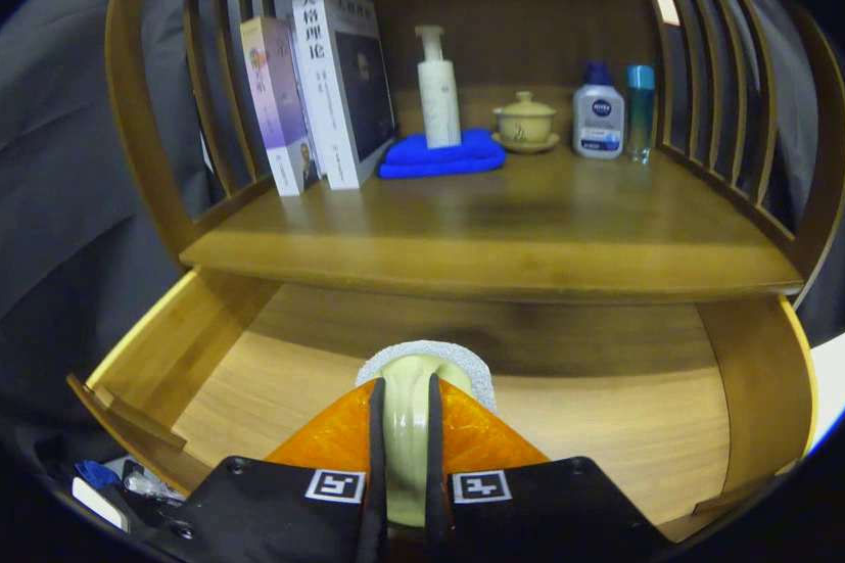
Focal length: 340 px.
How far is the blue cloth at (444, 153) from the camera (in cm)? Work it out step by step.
Actual size ≈ 12.7 cm
Opposite edges: (385, 159), (501, 148)
Size in pixels = sqrt((501 - 385)^2 + (159 - 148)^2) = 117 px
Depth = focal length * actual size / size in pixels = 340 * 12.7 / 117 = 36.9 cm
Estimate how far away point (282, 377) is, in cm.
25.9
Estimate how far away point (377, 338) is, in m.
0.289
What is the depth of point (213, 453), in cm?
18.6
